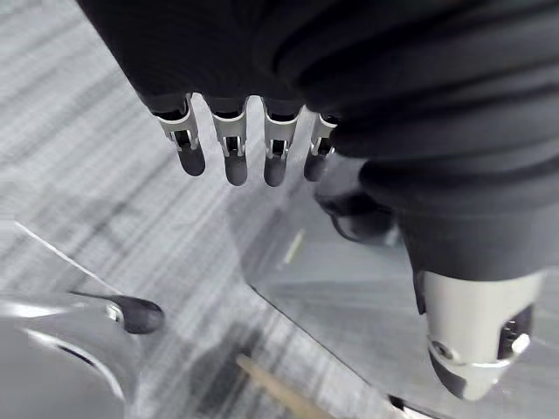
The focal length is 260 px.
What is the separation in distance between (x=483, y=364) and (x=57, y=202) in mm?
663

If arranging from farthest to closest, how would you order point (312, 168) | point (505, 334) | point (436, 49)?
point (312, 168) → point (505, 334) → point (436, 49)

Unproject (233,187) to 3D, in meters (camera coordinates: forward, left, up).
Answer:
(0.667, 0.132, 0.078)

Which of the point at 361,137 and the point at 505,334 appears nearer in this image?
the point at 361,137

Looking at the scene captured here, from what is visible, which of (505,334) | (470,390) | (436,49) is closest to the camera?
(436,49)

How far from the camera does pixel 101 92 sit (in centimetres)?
58.5

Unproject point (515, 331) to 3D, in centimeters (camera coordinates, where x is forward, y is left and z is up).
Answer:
(8.1, -7.1, -3.5)

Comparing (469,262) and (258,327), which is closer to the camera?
(469,262)

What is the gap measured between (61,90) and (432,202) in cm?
75.2

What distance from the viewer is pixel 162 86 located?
3.28 inches

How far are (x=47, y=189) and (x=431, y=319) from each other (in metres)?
0.662

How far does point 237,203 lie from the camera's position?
26.07 inches

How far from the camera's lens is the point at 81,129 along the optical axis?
0.554 meters

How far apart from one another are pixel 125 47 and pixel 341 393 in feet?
2.627

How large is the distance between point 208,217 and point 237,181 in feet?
1.497

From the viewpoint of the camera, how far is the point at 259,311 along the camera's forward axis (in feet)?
2.065

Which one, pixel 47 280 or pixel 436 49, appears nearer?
pixel 436 49

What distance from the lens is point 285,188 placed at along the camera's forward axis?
0.725m

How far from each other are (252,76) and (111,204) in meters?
0.591

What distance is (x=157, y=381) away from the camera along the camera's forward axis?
1.686 ft

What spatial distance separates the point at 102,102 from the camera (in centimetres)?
58.2

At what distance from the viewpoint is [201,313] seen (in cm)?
57.3

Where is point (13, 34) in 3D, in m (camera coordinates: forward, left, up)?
(0.530, 0.562, 0.380)
